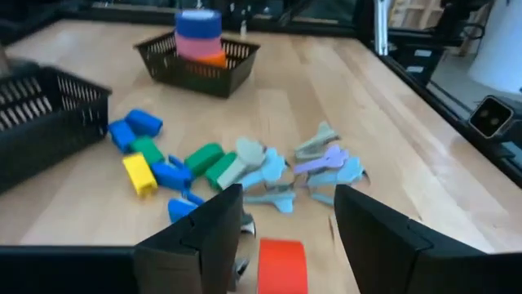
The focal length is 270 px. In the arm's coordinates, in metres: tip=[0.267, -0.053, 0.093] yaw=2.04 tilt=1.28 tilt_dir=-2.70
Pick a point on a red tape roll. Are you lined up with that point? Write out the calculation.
Red tape roll: pixel (281, 273)
Where the gripper would land if lowered straight down: (272, 260)
Offset right in the picture ≈ 0.006 m
Offset up in the picture ≈ -0.006 m
Picture right, in the arm's axes = (cos(yaw), sin(yaw)) = (cos(2.04), sin(2.04)) = (-0.452, 0.892)
Picture up, in the arm's axes = (-sin(yaw), cos(yaw)) = (-0.892, -0.452)
Move = offset right * picture right + offset up * picture up = 0.006 * (-0.452, 0.892) + (-0.006) * (-0.892, -0.452) = (0.003, 0.008) m
Goal = tip + move = (0.267, -0.053) + (0.003, 0.008) = (0.270, -0.045) m
Length of the move = sqrt(0.003^2 + 0.008^2) = 0.009 m
Lined up (within 0.02 m)? 0.009 < 0.02, so yes
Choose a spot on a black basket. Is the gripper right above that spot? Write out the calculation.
Black basket: pixel (182, 73)
Where the gripper would land if lowered straight down: (272, 260)
Offset right in the picture ≈ -0.120 m
Offset up in the picture ≈ 0.286 m
Picture right, in the arm's axes = (cos(yaw), sin(yaw)) = (cos(2.04), sin(2.04)) = (-0.452, 0.892)
Picture up, in the arm's axes = (-sin(yaw), cos(yaw)) = (-0.892, -0.452)
Move = offset right * picture right + offset up * picture up = -0.120 * (-0.452, 0.892) + 0.286 * (-0.892, -0.452) = (-0.201, -0.236) m
Goal = tip + move = (0.267, -0.053) + (-0.201, -0.236) = (0.066, -0.289) m
Length of the move = sqrt((-0.201)^2 + (-0.236)^2) = 0.310 m
Lined up (within 0.02 m)? 0.310 >= 0.02, so no
